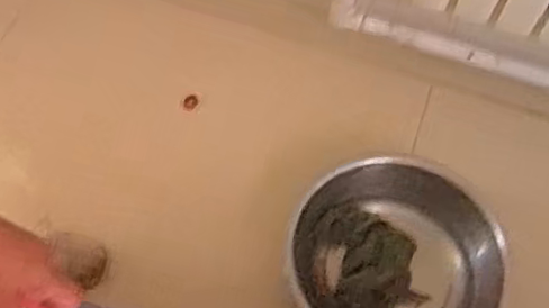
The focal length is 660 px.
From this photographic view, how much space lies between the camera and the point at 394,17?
1.045 m

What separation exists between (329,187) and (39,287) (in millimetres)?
688

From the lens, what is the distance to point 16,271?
47.0cm

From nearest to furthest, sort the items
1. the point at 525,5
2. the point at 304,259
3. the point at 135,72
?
the point at 525,5 → the point at 304,259 → the point at 135,72

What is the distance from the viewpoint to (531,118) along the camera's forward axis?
1.203 meters

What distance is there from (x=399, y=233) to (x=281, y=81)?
1.256 feet

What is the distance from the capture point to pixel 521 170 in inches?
48.96

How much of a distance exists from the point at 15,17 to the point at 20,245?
39.76 inches

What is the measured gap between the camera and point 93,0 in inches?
52.56

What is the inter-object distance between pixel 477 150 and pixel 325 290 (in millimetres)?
430

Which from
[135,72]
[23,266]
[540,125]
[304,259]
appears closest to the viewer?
[23,266]

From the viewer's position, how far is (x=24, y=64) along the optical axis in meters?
1.344

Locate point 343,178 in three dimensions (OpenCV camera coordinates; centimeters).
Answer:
(11.5, 4.0, 110.9)

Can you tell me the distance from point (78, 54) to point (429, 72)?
0.698m

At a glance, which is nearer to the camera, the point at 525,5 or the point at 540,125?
the point at 525,5

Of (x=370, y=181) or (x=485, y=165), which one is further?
(x=485, y=165)

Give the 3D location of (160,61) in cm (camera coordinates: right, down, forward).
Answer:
(-23.0, -18.7, 131.7)

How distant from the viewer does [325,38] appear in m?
1.239

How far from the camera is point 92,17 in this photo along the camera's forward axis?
1.337 m

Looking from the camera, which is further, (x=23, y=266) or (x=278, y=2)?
(x=278, y=2)

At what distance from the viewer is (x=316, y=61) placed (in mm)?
1244

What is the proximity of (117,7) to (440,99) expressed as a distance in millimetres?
661

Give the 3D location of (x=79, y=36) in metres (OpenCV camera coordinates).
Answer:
(-0.404, -0.244, 1.343)
